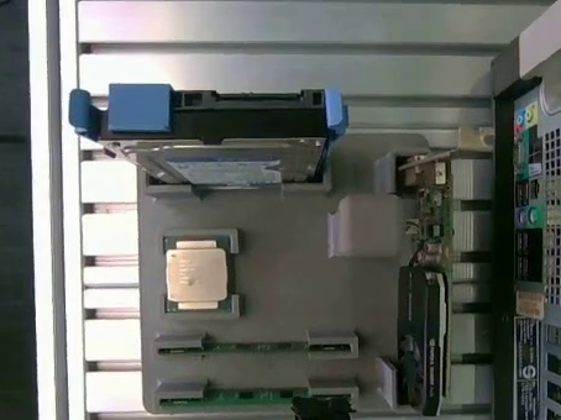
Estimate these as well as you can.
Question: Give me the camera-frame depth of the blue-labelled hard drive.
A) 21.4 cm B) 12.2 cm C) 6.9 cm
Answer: A

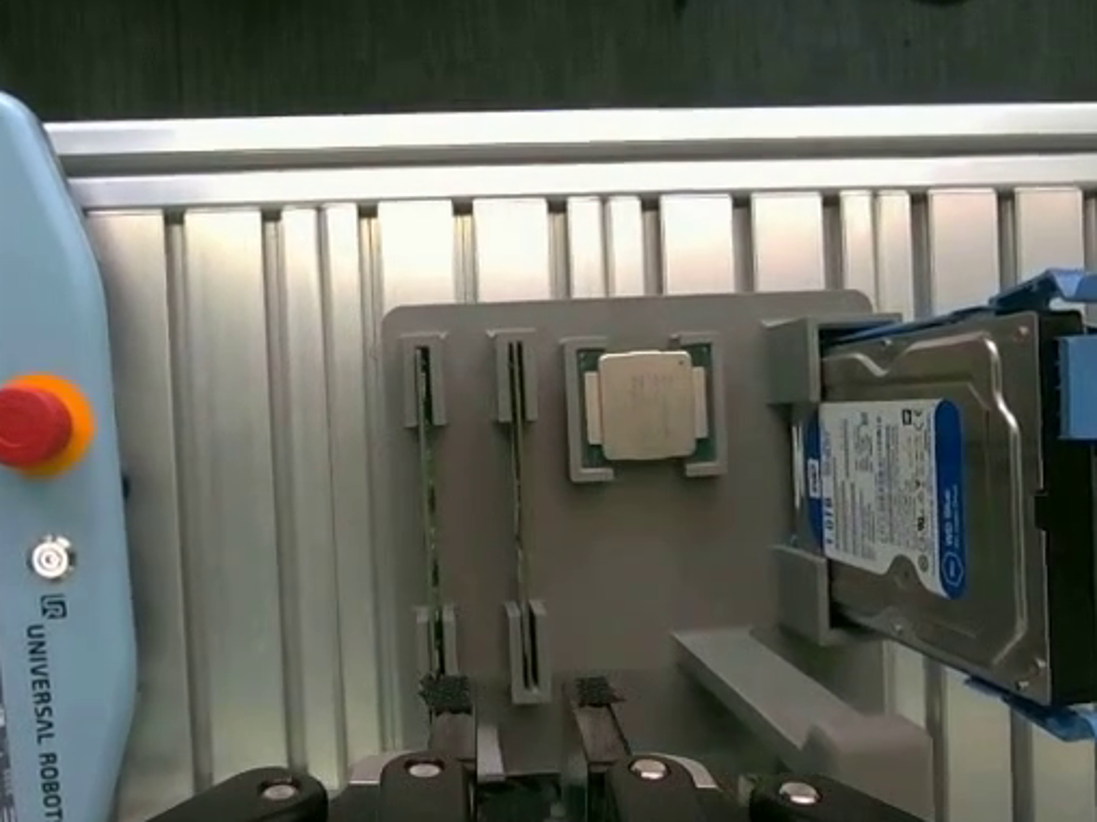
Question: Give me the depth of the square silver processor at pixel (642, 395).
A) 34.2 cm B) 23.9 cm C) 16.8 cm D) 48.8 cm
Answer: A

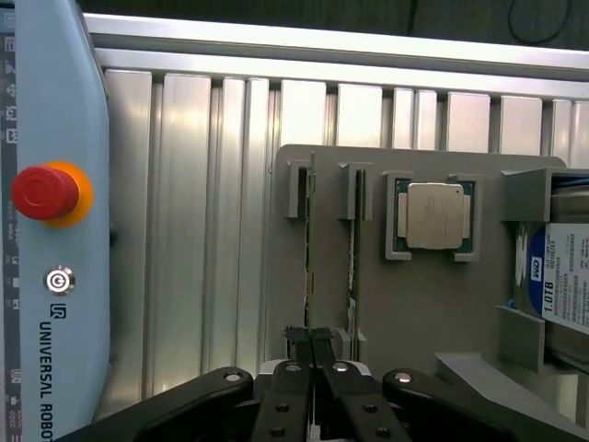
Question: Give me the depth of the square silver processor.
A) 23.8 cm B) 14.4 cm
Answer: A

